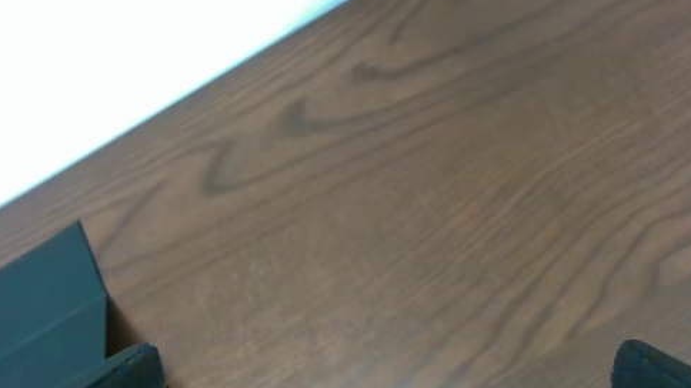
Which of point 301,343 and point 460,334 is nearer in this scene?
point 460,334

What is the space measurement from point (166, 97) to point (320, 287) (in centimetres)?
23.6

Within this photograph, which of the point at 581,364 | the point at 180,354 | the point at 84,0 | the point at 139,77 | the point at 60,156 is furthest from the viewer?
the point at 60,156

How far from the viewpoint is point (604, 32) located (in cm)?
37.8

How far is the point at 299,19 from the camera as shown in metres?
0.44

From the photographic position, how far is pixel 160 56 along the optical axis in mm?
417

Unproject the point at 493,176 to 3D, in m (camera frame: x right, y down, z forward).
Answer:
(0.122, -0.015, 0.372)

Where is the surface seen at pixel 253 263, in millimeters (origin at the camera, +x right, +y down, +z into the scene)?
(-78, 60, 403)

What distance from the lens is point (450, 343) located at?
350 millimetres

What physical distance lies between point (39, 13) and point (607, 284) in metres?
0.46

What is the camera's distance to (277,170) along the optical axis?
41.8 cm

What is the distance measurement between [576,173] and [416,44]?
0.18 m

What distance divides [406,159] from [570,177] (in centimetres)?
13.4

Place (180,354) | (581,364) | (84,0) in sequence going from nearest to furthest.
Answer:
(581,364) < (84,0) < (180,354)

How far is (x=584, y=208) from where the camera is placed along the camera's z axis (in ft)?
1.15

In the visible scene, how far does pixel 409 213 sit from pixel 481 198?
0.198 ft

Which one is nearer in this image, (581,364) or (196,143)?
(581,364)

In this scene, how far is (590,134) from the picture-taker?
361 mm

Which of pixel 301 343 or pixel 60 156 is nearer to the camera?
pixel 301 343

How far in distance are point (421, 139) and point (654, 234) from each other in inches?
7.73

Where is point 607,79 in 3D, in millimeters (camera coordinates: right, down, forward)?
(217, -95, 368)

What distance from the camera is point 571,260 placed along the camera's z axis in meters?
0.34

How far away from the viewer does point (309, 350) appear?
14.72 inches
